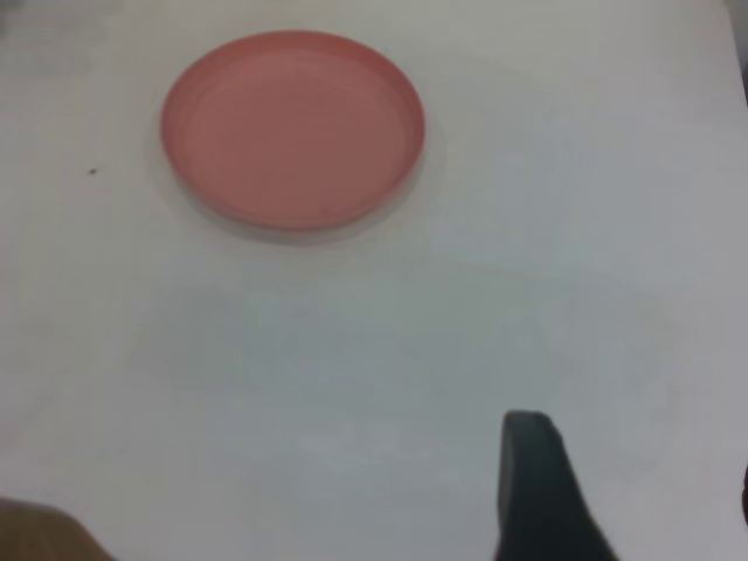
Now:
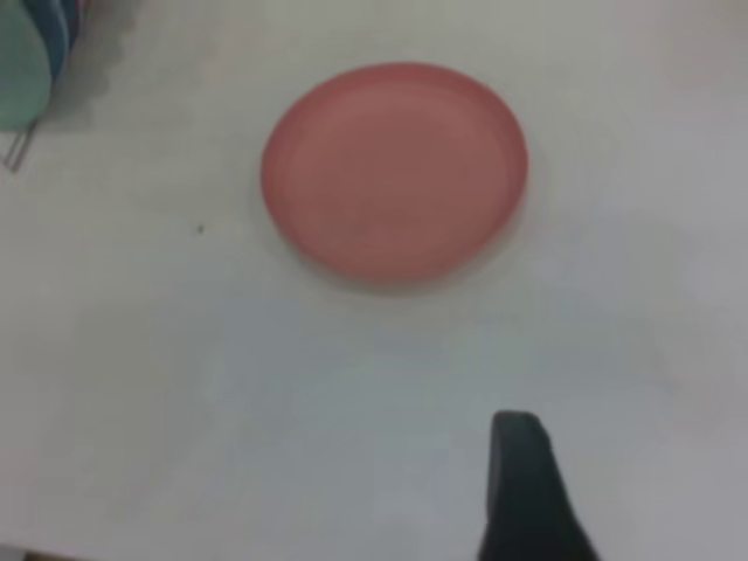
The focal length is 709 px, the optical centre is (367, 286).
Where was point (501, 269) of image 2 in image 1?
[395, 226]
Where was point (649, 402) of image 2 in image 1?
[523, 349]
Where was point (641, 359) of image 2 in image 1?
[518, 311]
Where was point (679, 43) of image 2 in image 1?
[565, 40]
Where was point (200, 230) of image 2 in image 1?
[93, 172]
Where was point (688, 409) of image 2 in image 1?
[558, 357]
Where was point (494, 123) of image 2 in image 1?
[395, 93]
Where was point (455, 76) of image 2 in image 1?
[360, 47]
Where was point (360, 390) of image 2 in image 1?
[251, 331]
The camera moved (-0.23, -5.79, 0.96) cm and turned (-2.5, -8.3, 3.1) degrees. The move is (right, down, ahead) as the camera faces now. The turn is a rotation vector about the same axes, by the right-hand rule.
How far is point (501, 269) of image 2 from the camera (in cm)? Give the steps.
Match in image 1: (395, 226)
Lens distortion: small
Without the rotation = (395, 226) rotated by (2.5, 8.3, -3.1) degrees = (495, 189)
Disparity in y = 189 - 269 = -80 px
Pixels from centre = 189 - 286 = -97 px
Depth = (focal length * move down - pixels from centre * move ahead) / disparity = (709 * (-5.79) - (-97) * 0.96) / (-80) = (-4105.11 - (-93.12)) / (-80) = -4011.99 / (-80) = 50.1 cm
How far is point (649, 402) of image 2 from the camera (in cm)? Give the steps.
Match in image 1: (523, 349)
Lens distortion: small
Without the rotation = (523, 349) rotated by (2.5, 8.3, -3.1) degrees = (637, 308)
Disparity in y = 308 - 402 = -94 px
Pixels from centre = 308 - 286 = 22 px
Depth = (focal length * move down - pixels from centre * move ahead) / disparity = (709 * (-5.79) - 22 * 0.96) / (-94) = (-4105.11 - 21.12) / (-94) = -4126.23 / (-94) = 43.9 cm
